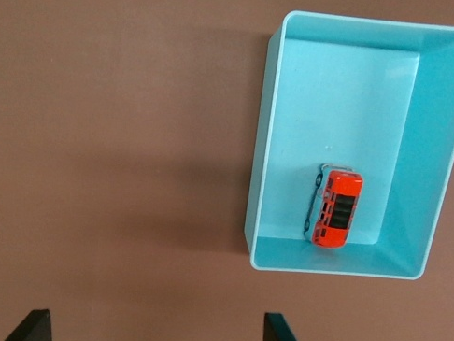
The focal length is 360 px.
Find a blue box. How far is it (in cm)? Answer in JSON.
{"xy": [365, 94], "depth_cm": 52.7}
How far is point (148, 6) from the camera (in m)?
0.495
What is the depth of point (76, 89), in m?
0.519
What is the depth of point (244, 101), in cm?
52.7
